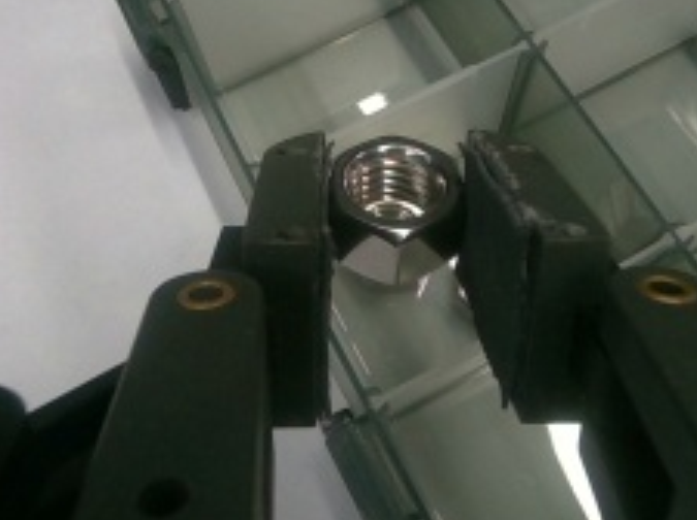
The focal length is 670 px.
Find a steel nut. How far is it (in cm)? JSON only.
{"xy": [398, 199], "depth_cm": 9.8}
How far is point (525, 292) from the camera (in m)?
0.08
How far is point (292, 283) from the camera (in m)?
0.08
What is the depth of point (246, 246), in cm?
7.7
